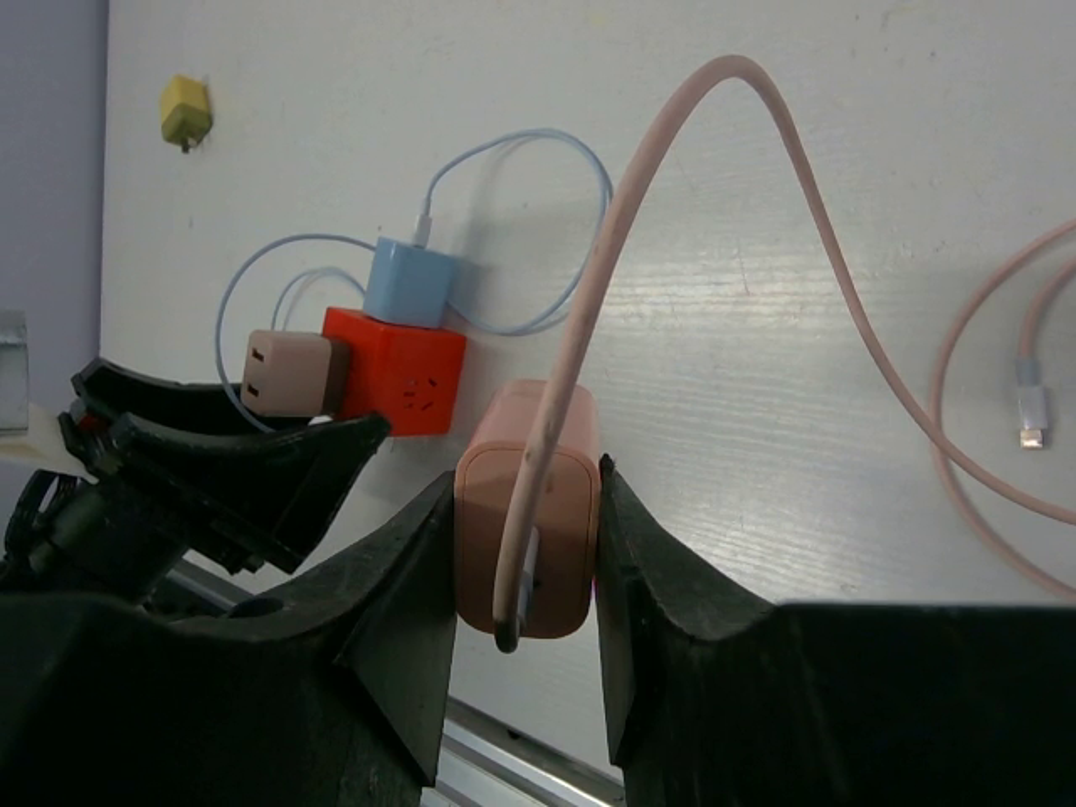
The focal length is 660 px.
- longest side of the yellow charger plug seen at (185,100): 62 millimetres
